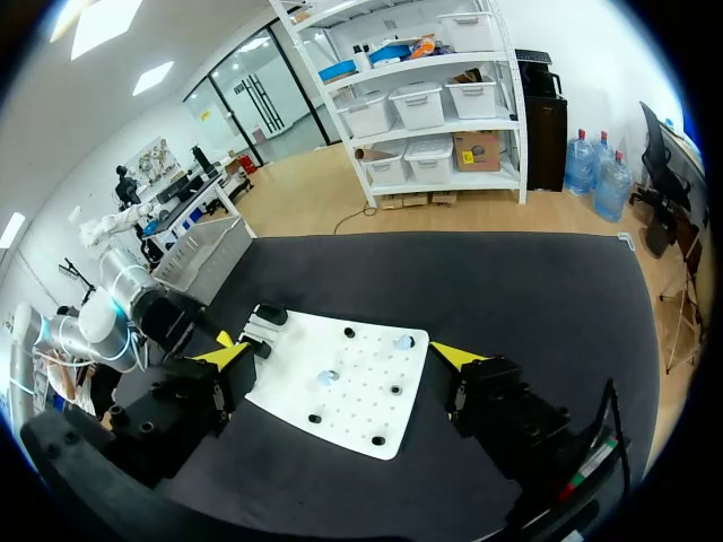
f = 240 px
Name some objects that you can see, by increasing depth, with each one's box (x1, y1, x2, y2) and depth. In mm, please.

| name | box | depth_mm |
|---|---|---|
| white perforated board | [245, 311, 429, 460] | 254 |
| gray plastic crate | [153, 217, 252, 306] | 661 |
| white storage bin | [445, 77, 497, 119] | 958 |
| white metal shelf | [350, 105, 519, 147] | 960 |
| white storage bin | [389, 82, 444, 130] | 1049 |
| blue tray | [319, 60, 357, 81] | 1100 |
| white storage bin | [339, 90, 394, 138] | 1233 |
| white metal shelf | [371, 158, 520, 196] | 1256 |
| cardboard box | [453, 131, 500, 172] | 1263 |
| white storage bin | [404, 134, 453, 184] | 1325 |
| white storage bin | [365, 140, 410, 186] | 1539 |
| cardboard box | [432, 191, 458, 204] | 1547 |
| cardboard box | [403, 193, 428, 207] | 1689 |
| cardboard box | [380, 194, 403, 210] | 1754 |

